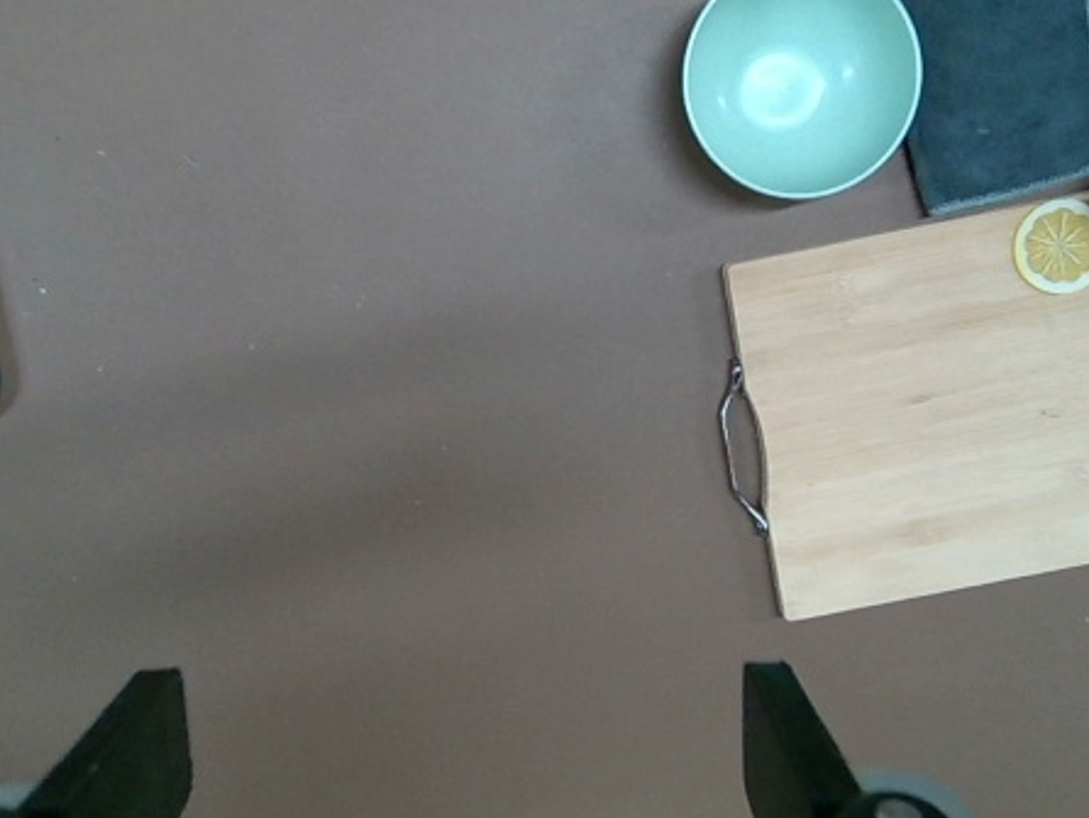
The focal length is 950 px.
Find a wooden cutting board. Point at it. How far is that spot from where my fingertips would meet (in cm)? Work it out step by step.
Where the fingertips would meet: pixel (468, 679), depth ≈ 16.4 cm
Wooden cutting board: pixel (963, 418), depth ≈ 59.1 cm
Ahead = object depth − fingertip depth = 59.1 − 16.4 = 42.7 cm
Right of the fingertips ≈ 28.3 cm
Down from the fingertips ≈ -0.8 cm
Total distance = √(ahead² + right² + down²) = √(42.7² + 28.3² + (-0.8)²) = 51.2 cm
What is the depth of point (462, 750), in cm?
63.2
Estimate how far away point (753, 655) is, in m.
0.622
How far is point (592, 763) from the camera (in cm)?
63.3
